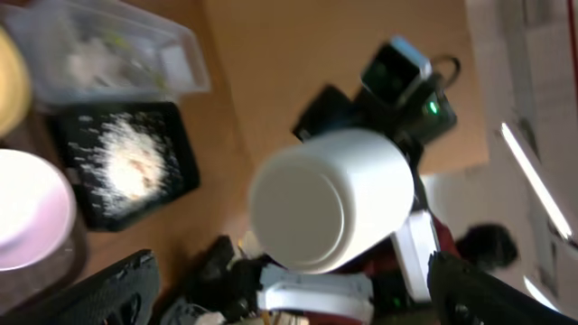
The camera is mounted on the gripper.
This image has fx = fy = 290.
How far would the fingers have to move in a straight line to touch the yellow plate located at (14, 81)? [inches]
17.0 inches
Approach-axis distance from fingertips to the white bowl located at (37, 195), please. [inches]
8.5 inches
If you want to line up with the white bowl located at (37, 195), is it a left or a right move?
left
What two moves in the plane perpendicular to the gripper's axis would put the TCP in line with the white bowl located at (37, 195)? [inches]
11.7 inches left; 4.4 inches down
